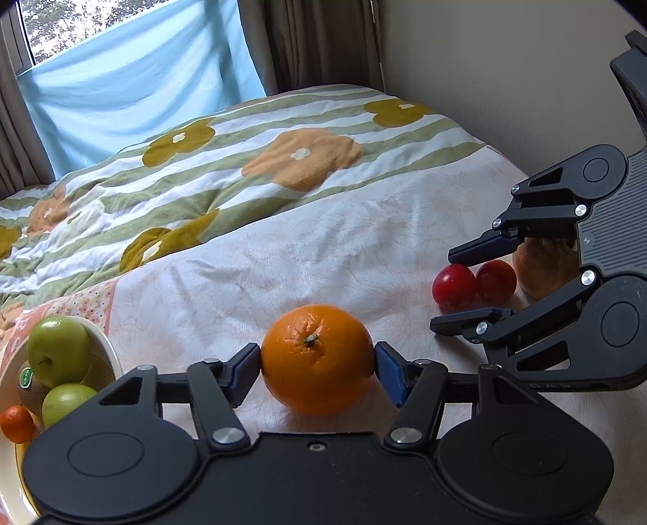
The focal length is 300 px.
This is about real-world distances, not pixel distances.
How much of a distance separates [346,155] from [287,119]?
30.2cm

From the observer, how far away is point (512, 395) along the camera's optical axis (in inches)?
3.04

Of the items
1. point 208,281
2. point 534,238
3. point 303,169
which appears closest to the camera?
point 534,238

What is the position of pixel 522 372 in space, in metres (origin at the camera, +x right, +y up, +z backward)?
(0.086, -0.038, -0.101)

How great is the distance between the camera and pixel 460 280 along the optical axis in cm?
18.0

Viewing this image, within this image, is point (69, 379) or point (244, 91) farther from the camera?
point (244, 91)

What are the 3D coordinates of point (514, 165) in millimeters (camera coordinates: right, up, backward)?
(230, 135, -278)

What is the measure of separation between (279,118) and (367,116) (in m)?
0.270

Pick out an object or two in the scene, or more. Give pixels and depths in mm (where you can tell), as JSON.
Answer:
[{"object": "light blue cloth", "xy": [134, 84], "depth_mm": 940}, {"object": "pale pinkish sheet", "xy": [323, 250], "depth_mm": 233}, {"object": "rumpled green-striped quilt", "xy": [227, 161], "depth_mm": 716}, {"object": "window", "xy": [60, 24]}]

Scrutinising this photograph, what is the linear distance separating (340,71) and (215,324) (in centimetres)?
134.5

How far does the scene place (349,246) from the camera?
0.235 metres

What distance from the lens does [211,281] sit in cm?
22.8

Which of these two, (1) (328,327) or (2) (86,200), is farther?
(2) (86,200)

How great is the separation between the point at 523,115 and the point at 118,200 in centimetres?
115.0

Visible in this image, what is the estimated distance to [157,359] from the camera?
0.622 feet

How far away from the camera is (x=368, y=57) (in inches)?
41.01

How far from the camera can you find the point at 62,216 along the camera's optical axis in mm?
719

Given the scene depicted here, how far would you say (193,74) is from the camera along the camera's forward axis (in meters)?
1.034
